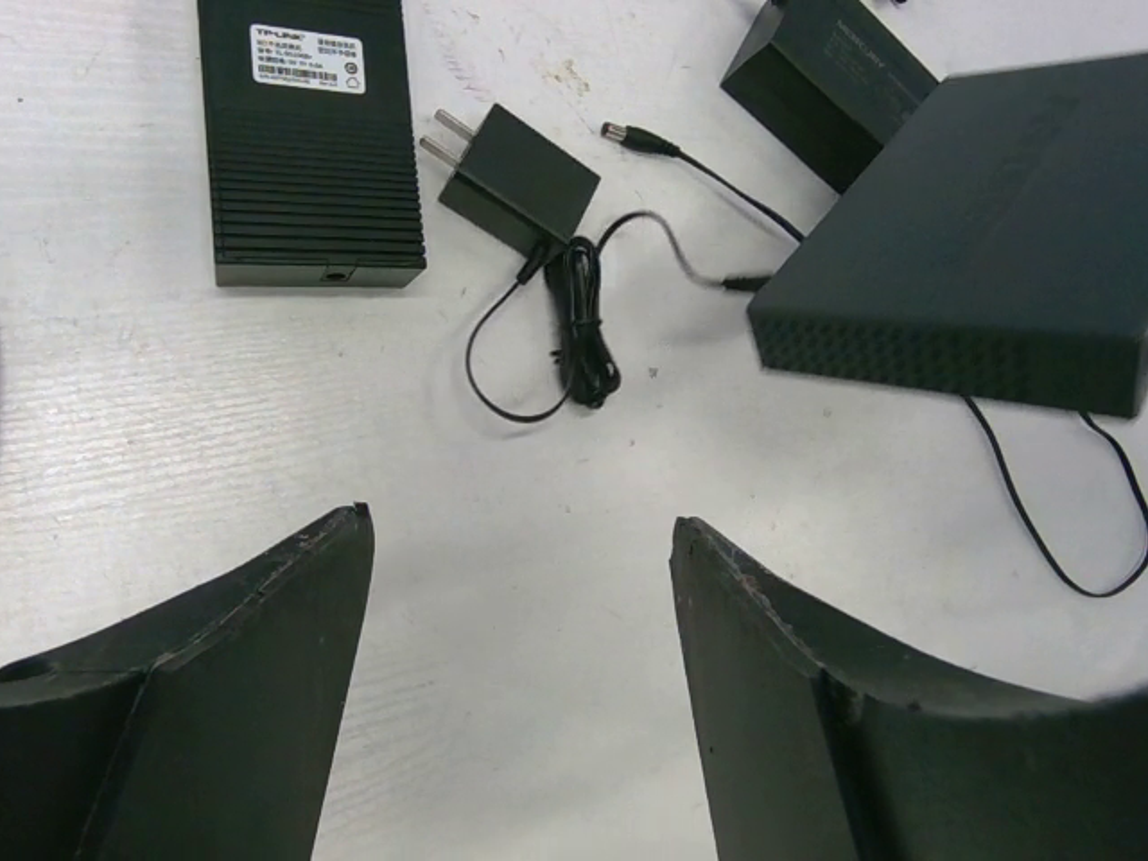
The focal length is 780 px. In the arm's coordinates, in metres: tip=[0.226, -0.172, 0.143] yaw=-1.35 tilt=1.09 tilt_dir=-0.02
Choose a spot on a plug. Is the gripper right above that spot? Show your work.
Plug: at (519, 187)
Going straight down, the gripper lands at: (370, 540)
Offset right in the picture ~ 0.042 m
Offset up in the picture ~ 0.126 m
Picture right, in the arm's axes = (cos(yaw), sin(yaw)) = (cos(-1.35), sin(-1.35)) = (0.219, -0.976)
Picture up, in the arm's axes = (-sin(yaw), cos(yaw)) = (0.976, 0.219)
Move = offset right * picture right + offset up * picture up = 0.042 * (0.219, -0.976) + 0.126 * (0.976, 0.219) = (0.132, -0.013) m
Goal = tip + move = (0.226, -0.172) + (0.132, -0.013) = (0.358, -0.185) m
Distance to move = sqrt(0.132**2 + (-0.013)**2) = 0.133 m
Lined up (within 0.02 m)? 0.133 >= 0.02, so no
